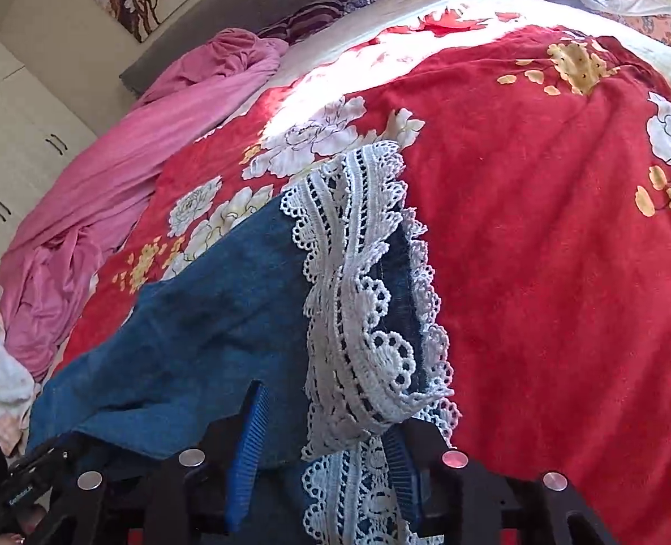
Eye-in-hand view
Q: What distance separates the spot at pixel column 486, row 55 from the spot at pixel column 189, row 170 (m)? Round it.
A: about 0.61 m
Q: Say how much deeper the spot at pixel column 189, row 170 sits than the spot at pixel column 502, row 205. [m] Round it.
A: about 0.51 m
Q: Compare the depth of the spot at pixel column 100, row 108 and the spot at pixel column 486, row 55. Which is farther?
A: the spot at pixel column 100, row 108
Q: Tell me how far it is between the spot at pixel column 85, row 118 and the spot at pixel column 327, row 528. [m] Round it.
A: about 3.41 m
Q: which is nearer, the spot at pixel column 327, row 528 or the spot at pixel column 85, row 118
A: the spot at pixel column 327, row 528
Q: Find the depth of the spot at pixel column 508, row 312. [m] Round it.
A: about 0.14 m
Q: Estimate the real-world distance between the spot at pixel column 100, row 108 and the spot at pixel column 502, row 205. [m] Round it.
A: about 3.21 m
